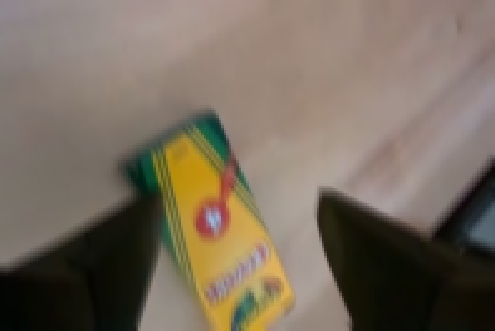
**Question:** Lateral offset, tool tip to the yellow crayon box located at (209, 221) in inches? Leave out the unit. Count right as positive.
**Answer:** -0.4

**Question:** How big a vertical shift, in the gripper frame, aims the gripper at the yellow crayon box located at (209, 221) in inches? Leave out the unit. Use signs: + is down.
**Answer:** 0.6

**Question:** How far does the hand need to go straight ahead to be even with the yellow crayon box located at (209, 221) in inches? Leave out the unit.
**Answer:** 0.6

